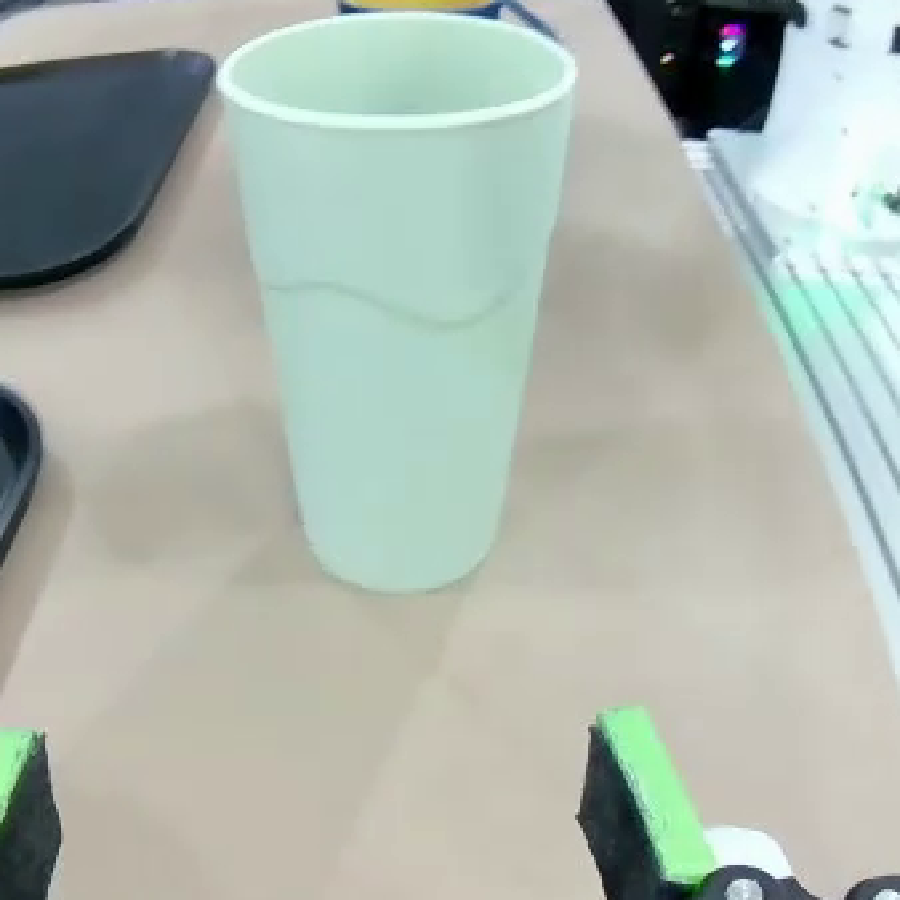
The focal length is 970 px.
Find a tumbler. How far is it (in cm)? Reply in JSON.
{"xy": [400, 294], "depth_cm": 22.3}
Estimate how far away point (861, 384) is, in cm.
60.9
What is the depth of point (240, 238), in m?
0.48
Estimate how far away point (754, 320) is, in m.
0.41
